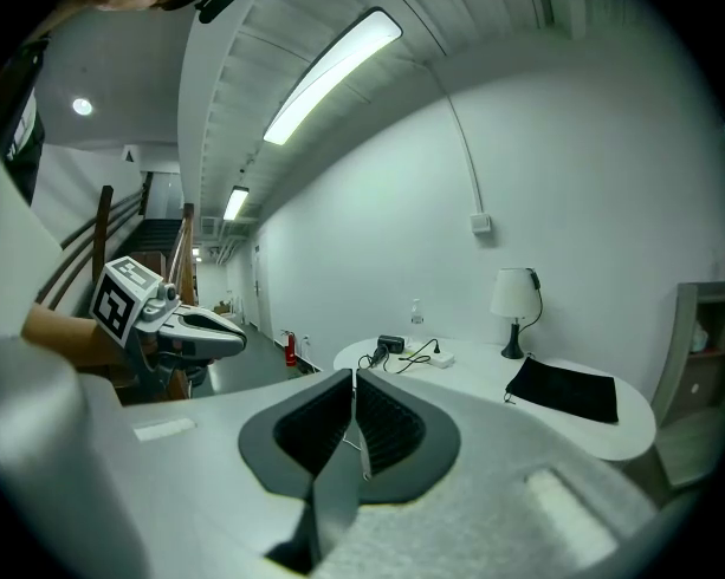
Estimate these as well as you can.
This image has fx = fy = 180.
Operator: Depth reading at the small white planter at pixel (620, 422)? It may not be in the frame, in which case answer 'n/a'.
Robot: n/a
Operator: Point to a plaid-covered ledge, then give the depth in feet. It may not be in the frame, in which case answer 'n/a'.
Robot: n/a
Operator: Find any strip. Give the pixel, then the depth in feet. It may not be in the frame, in which case answer 'n/a'.
Robot: (435, 359), 2.1 ft
